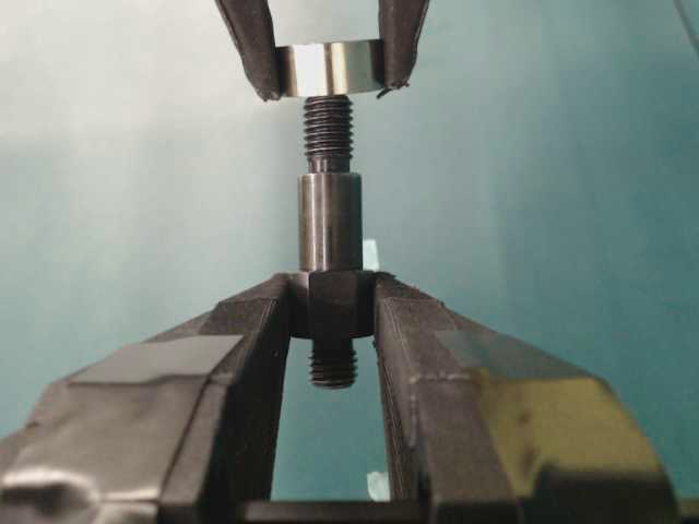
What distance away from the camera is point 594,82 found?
11.90 inches

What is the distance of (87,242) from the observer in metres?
0.29

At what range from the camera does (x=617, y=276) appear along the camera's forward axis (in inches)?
10.29

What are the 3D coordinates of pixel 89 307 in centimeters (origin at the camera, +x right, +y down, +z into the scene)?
(-9.9, 1.4, 27.6)

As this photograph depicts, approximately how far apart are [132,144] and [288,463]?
157 millimetres

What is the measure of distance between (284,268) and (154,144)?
0.285 ft

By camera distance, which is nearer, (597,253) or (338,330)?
(338,330)

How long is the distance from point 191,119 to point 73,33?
0.284 feet

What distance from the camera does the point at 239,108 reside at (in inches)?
12.31

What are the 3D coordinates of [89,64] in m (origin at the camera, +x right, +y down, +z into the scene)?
(-0.120, -0.098, 0.333)

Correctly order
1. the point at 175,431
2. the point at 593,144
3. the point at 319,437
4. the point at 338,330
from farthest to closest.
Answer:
the point at 593,144 > the point at 319,437 > the point at 338,330 > the point at 175,431

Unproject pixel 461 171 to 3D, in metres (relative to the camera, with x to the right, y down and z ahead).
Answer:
(0.047, -0.041, 0.288)

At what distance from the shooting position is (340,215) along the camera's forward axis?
0.15 metres

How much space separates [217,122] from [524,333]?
158mm

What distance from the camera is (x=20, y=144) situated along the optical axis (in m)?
0.32

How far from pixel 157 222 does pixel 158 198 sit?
0.01 metres

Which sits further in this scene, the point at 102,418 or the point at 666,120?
the point at 666,120

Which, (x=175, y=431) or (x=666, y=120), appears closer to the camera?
(x=175, y=431)

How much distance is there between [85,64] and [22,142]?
1.92 inches

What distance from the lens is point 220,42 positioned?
33.2 cm

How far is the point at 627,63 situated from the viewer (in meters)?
0.30

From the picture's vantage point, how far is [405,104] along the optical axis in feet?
1.00

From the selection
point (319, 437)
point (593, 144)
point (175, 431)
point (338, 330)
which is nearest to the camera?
point (175, 431)
